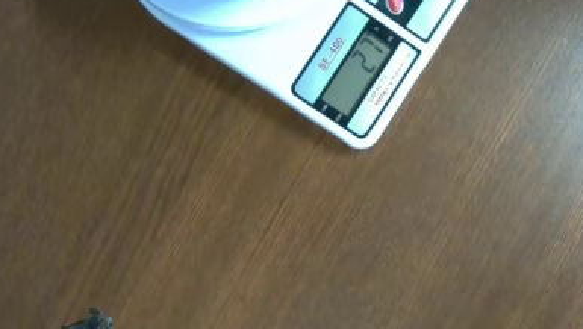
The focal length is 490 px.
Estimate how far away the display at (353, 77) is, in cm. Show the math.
Real span ≈ 5.2 cm
Opposite edges: (334, 106), (379, 38)
Apparent span = √((379 - 334)² + (106 - 38)²) = 82 px
Distance from the camera = focal length × real span / apparent span = 490 × 5.2 / 82 = 31.1 cm
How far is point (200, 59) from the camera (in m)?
0.32
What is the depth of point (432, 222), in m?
0.32
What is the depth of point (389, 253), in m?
0.32
